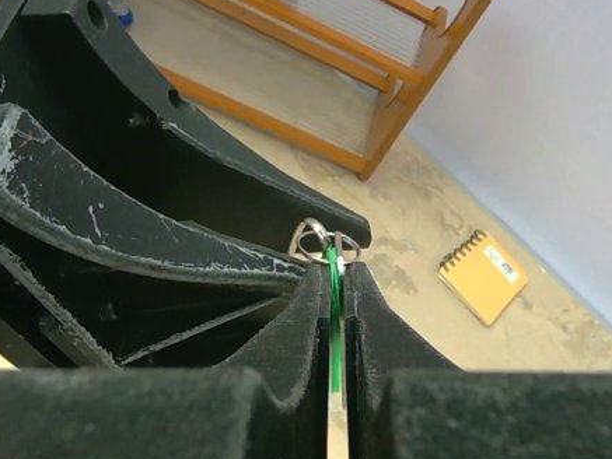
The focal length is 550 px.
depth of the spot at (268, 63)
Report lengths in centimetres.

71 cm

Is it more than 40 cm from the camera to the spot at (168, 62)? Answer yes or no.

Yes

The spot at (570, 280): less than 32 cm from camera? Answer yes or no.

No

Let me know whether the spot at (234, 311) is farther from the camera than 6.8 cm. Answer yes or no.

Yes

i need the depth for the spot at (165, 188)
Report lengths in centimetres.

17 cm

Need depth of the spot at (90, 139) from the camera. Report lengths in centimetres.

16 cm

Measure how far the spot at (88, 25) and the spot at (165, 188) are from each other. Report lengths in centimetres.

5 cm

